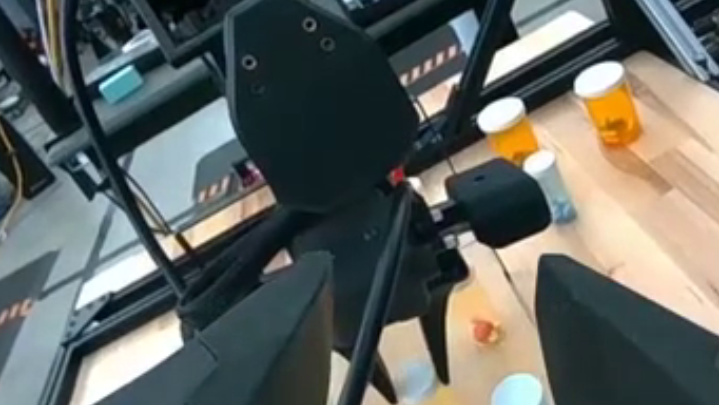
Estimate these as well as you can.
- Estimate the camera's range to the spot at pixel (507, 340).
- Somewhere near 45.0 cm.
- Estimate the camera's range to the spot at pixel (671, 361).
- Somewhere near 7.0 cm.
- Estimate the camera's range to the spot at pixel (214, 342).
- Somewhere near 7.4 cm.
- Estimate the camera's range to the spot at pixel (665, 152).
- Somewhere near 57.3 cm.
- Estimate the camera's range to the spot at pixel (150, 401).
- Somewhere near 6.3 cm.
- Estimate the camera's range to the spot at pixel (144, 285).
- Somewhere near 82.4 cm.
